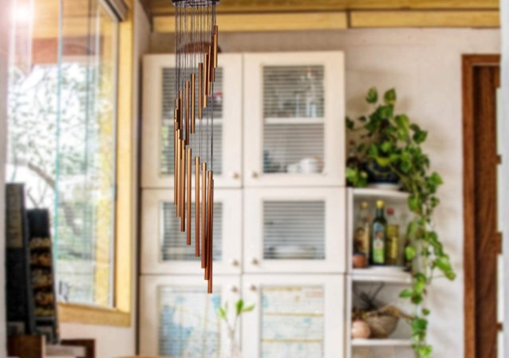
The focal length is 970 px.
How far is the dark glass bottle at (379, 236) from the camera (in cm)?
459.4
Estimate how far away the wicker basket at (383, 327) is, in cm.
456.6
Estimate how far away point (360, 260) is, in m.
4.50
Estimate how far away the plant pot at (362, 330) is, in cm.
448.4
